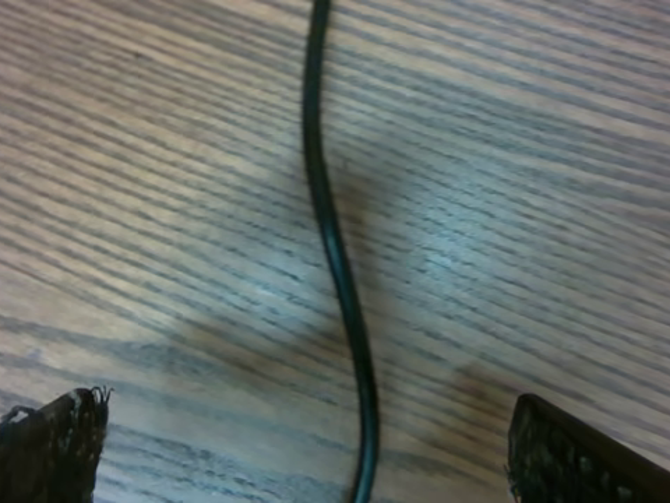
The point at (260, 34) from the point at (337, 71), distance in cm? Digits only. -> 2.4
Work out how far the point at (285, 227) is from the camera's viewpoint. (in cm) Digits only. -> 12.3
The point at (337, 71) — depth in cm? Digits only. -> 12.3
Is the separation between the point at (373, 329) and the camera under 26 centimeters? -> Yes
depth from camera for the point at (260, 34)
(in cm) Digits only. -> 12.3
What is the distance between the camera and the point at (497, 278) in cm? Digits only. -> 12.1
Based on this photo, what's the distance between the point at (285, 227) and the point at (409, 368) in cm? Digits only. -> 5.0
